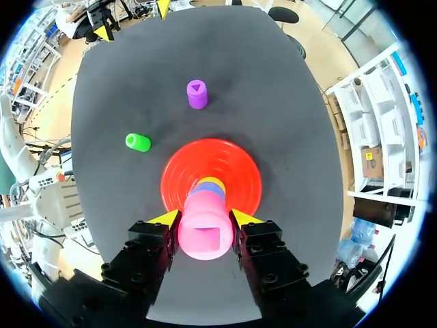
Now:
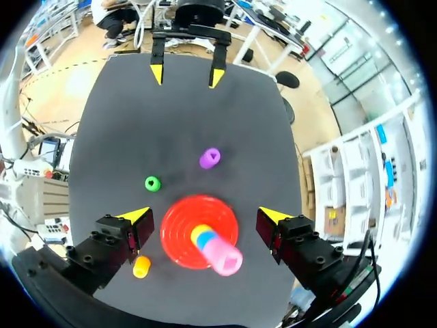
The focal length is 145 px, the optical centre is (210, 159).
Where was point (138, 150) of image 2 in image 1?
[124, 116]
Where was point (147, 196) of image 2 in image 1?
[140, 158]
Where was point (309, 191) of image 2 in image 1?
[341, 131]
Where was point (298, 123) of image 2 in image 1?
[311, 59]
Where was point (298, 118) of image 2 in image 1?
[310, 54]
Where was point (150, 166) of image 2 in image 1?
[136, 127]
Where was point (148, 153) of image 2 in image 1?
[133, 115]
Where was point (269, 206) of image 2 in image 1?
[293, 140]
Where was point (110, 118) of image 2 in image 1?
[95, 101]
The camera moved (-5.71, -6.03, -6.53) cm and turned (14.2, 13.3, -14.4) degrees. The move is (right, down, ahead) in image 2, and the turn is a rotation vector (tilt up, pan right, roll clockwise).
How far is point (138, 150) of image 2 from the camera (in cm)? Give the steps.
Match in image 1: (124, 116)
Lens distortion: too large to triangulate
Depth by eye: about 30.0 cm
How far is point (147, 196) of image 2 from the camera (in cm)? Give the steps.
Match in image 1: (140, 158)
Lens distortion: too large to triangulate
Depth by eye: about 28.1 cm
